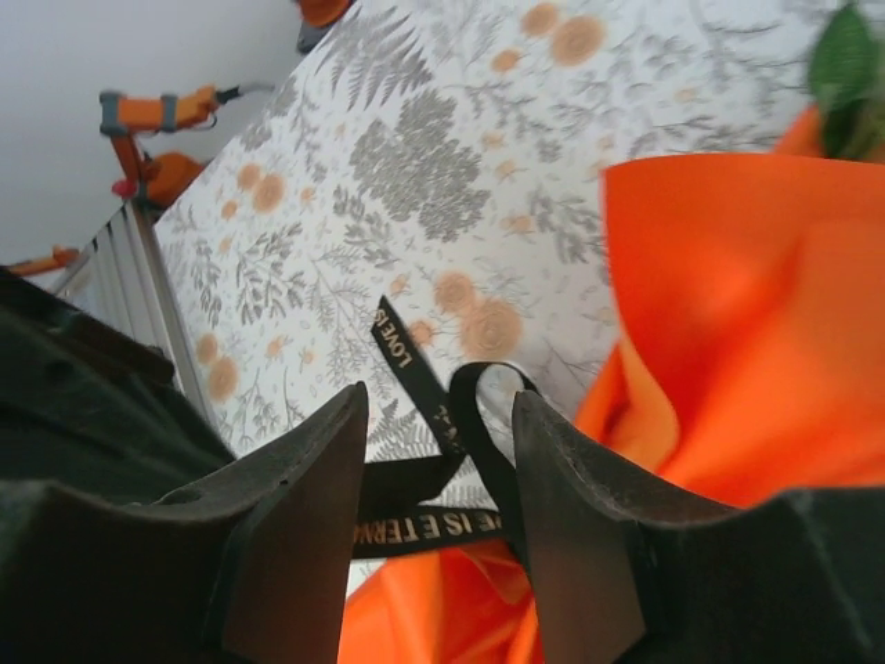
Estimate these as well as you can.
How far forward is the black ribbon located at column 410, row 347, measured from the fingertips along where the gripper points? 6.6 inches
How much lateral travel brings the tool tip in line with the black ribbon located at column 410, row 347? left: 1.0 inches
